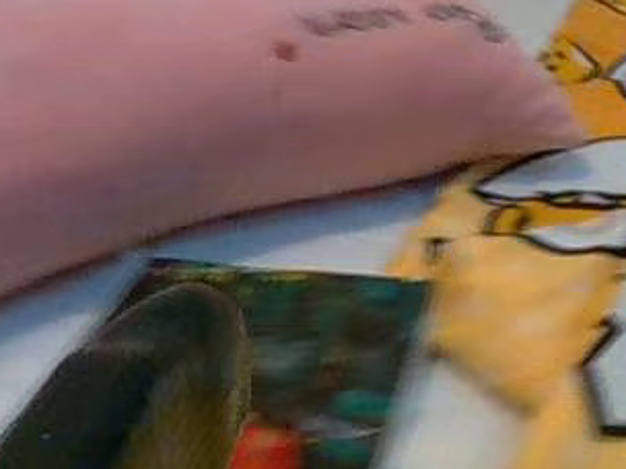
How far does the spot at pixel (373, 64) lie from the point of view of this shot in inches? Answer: 16.1
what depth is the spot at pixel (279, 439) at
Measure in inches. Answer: 11.7
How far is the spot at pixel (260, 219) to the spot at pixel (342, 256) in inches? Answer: 2.2
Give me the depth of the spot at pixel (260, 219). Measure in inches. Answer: 17.2
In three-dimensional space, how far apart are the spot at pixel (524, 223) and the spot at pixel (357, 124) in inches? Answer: 3.7
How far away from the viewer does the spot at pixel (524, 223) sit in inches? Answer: 15.7
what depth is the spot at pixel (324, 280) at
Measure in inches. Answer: 14.4
